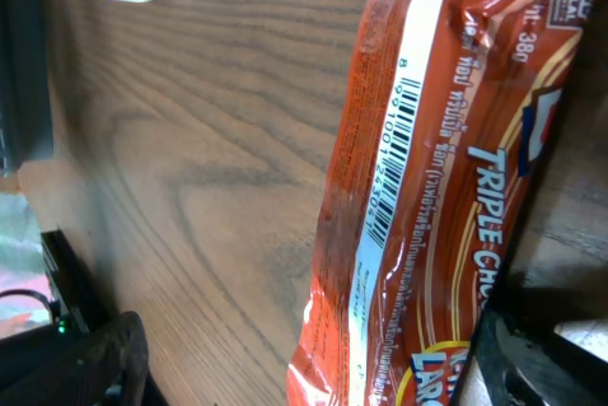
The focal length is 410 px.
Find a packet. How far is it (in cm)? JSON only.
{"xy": [468, 38], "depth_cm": 6.6}
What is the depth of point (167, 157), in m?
0.22
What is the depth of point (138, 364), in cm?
8.6
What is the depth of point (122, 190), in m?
0.28
